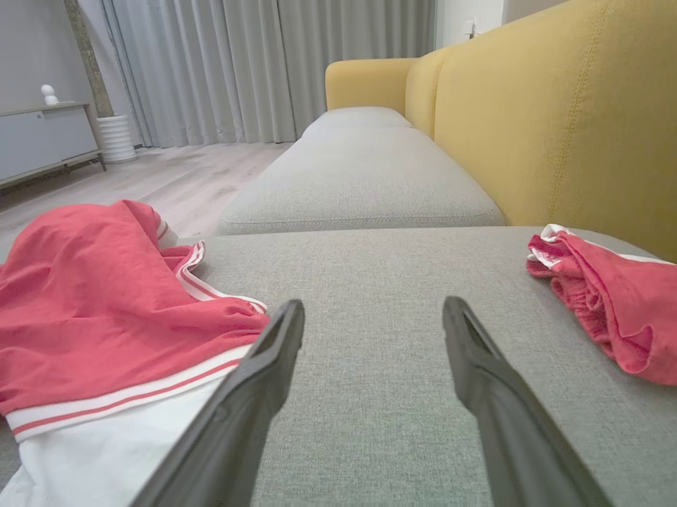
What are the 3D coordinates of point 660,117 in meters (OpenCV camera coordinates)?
(0.473, -0.202, 0.475)

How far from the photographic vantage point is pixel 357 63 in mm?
2647

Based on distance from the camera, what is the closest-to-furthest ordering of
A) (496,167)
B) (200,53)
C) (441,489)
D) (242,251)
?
(441,489) < (242,251) < (496,167) < (200,53)

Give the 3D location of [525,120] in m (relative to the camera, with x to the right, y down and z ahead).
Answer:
(0.338, -0.242, 0.617)

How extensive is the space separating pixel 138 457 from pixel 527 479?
0.20 metres

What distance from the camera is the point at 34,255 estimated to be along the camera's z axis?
12.96 inches

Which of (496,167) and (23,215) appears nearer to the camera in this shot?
(496,167)

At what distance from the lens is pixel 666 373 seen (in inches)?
7.18

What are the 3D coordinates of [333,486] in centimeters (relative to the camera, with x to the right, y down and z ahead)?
(-0.3, 11.7, 16.5)

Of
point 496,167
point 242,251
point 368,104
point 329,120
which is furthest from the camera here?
point 368,104

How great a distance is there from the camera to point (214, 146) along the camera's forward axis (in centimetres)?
369.1

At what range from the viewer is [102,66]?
10.946 ft

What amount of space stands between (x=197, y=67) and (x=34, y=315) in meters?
3.88

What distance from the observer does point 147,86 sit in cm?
363.9

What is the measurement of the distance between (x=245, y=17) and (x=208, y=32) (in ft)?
1.23

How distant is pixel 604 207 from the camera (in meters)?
0.54

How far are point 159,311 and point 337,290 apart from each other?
5.44 inches

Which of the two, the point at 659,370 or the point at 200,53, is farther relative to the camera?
the point at 200,53

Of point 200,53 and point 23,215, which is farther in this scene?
point 200,53

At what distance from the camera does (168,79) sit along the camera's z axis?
3.61 m

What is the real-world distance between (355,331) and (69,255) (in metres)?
0.25

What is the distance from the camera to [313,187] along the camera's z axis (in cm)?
71.7

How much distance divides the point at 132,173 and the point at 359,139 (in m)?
2.22
